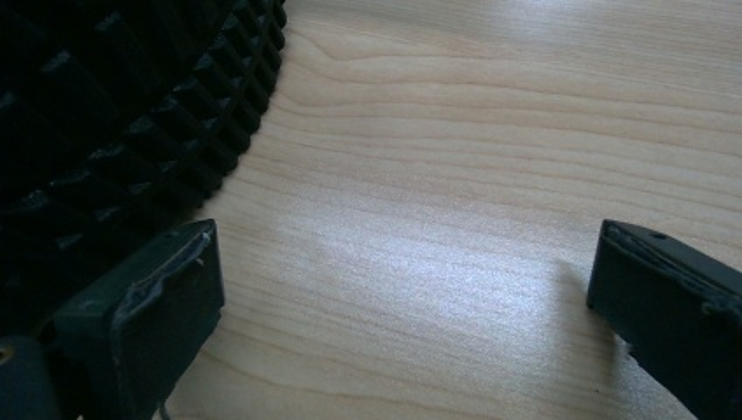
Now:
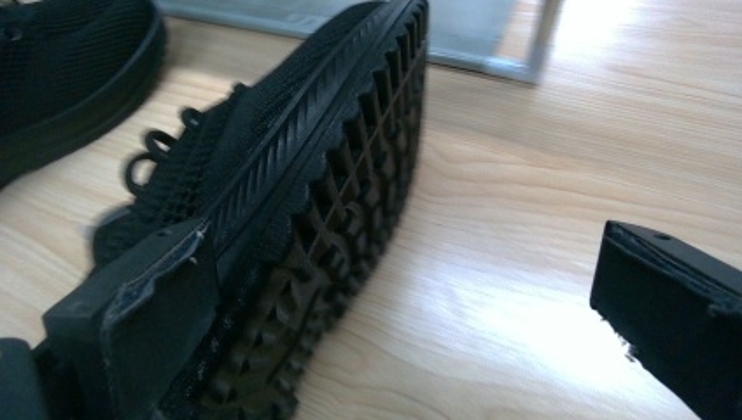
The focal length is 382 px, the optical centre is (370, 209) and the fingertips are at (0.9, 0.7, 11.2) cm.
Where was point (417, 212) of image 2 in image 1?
[279, 130]
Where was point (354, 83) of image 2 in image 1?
out of view
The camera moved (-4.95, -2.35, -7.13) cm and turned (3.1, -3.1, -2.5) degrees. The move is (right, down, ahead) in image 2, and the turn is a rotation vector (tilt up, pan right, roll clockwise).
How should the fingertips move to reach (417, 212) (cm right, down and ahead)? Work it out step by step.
Match in image 1: (279, 130)
Lens distortion: small
Without the rotation = (279, 130) rotated by (-3.1, 3.1, 2.5) degrees = (304, 149)
Parallax in x = 304 - 417 = -113 px
Pixels from centre = 304 - 370 = -66 px
Depth = (focal length × move right - pixels from centre × move ahead) / parallax = (382 × (-4.95) - (-66) × (-7.13)) / (-113) = (-1890.9 - 470.58) / (-113) = -2361.48 / (-113) = 20.9 cm
Right of the camera = (x - centre x) × depth / focal length = (417 - 370) × 20.9 / 382 = 2.6 cm
Down from the camera = (y - centre y) × depth / focal length = (212 - 209) × 20.9 / 382 = 0.2 cm
Offset = (right, down, depth) - fingertips = (2.6, 0.2, 20.9) - (0.9, 0.7, 11.2) = (1.7, -0.5, 9.7) cm
Between the fingers? no
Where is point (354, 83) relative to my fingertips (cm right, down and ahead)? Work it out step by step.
Match in image 1: out of view, so can't triangulate
Depth by eye ≈ 13.3 cm
Right of the camera = (x - centre x) × depth / focal length = (354 - 370) × 13.3 / 382 = -0.6 cm
Down from the camera = (y - centre y) × depth / focal length = (83 - 209) × 13.3 / 382 = -4.4 cm
Offset = (right, down, depth) - fingertips = (-0.6, -4.4, 13.3) - (0.9, 0.7, 11.2) = (-1.5, -5.1, 2.1) cm
Between the fingers? no
